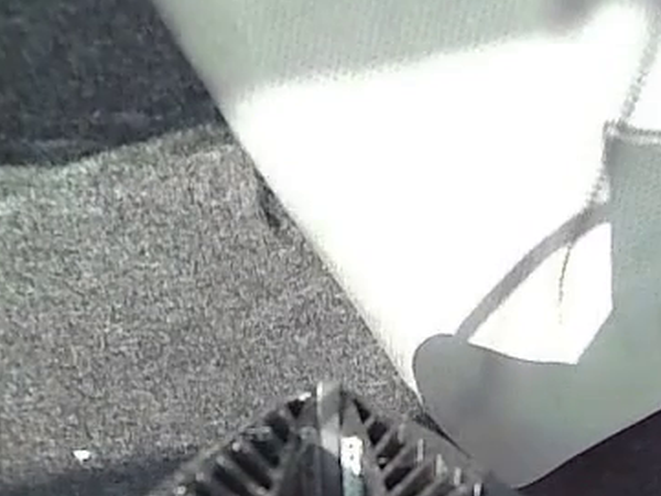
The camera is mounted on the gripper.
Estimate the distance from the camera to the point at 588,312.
Around 19.7cm.
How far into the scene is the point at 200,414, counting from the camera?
Around 21.4cm.
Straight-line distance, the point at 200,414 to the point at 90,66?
Around 8.8cm.
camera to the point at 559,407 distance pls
Around 20.9cm.
